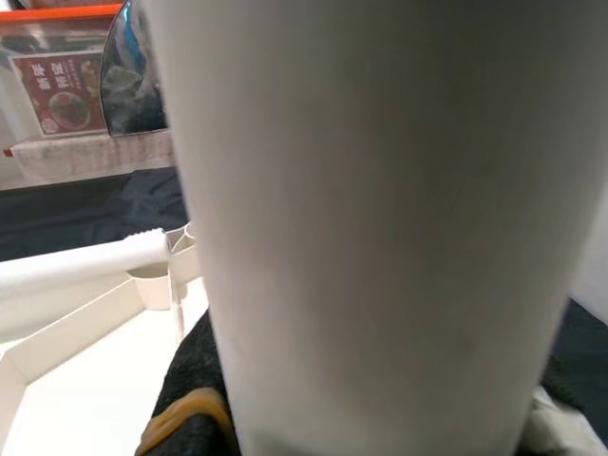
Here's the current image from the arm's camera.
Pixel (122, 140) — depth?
~0.917 metres.
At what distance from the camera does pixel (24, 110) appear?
~0.896 metres.
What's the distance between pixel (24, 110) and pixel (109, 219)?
~0.646 metres.
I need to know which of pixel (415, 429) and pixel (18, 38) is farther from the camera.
Pixel (18, 38).
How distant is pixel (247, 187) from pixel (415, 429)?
~0.046 metres.
